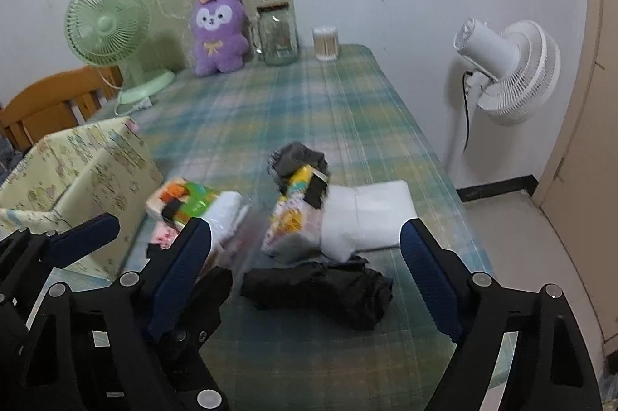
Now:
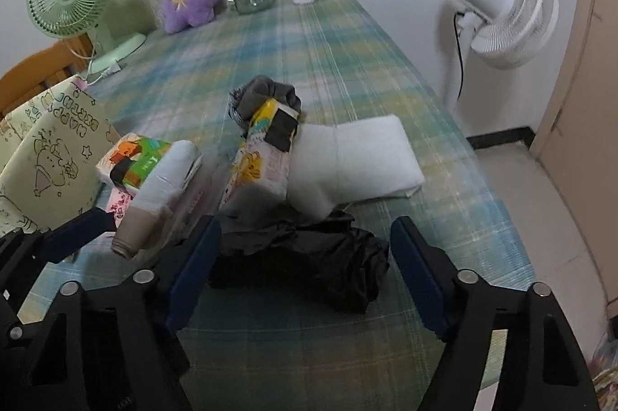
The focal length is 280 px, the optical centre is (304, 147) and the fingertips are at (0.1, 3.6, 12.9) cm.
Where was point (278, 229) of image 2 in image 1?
[314, 267]
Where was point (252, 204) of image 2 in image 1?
[292, 248]
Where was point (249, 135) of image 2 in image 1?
[289, 193]
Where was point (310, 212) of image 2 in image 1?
[335, 256]
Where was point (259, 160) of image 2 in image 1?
[300, 215]
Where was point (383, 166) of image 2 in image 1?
[392, 222]
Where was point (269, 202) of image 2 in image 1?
[305, 247]
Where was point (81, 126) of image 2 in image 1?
[130, 164]
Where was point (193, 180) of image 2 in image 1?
[240, 225]
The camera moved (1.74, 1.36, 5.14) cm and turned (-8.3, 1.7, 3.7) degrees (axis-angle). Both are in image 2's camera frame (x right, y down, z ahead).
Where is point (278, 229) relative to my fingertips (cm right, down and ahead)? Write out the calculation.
Same point in image 1: (314, 267)
Lens distortion: small
Without the rotation = (314, 267) rotated by (8.3, -1.7, -3.7) degrees = (311, 221)
Shift in x = 311 - 278 = 33 px
Pixels from centre = 311 - 304 = 7 px
Depth = (focal length * move right - pixels from centre * move ahead) / shift = (280 * 1.74 - 7 * 5.14) / 33 = (487.2 - 35.98) / 33 = 451.22 / 33 = 13.7 cm
Right of the camera = (x - centre x) * depth / focal length = (278 - 304) * 13.7 / 280 = -1.3 cm
Down from the camera = (y - centre y) * depth / focal length = (229 - 147) * 13.7 / 280 = 4.0 cm
Offset = (right, down, depth) - fingertips = (-1.3, 4.0, 13.7) - (0.1, 3.6, 12.9) = (-1.4, 0.4, 0.8) cm
Between the fingers? maybe
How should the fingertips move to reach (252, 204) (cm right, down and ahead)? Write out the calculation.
Same point in image 1: (292, 248)
Lens distortion: small
Without the rotation = (292, 248) rotated by (8.3, -1.7, -3.7) degrees = (289, 205)
Shift in x = 289 - 252 = 37 px
Pixels from centre = 289 - 304 = -15 px
Depth = (focal length * move right - pixels from centre * move ahead) / shift = (280 * 1.74 - (-15) * 5.14) / 37 = (487.2 - (-77.1)) / 37 = 564.3 / 37 = 15.3 cm
Right of the camera = (x - centre x) * depth / focal length = (252 - 304) * 15.3 / 280 = -2.8 cm
Down from the camera = (y - centre y) * depth / focal length = (204 - 147) * 15.3 / 280 = 3.1 cm
Offset = (right, down, depth) - fingertips = (-2.8, 3.1, 15.3) - (0.1, 3.6, 12.9) = (-2.9, -0.5, 2.4) cm
Between the fingers? no
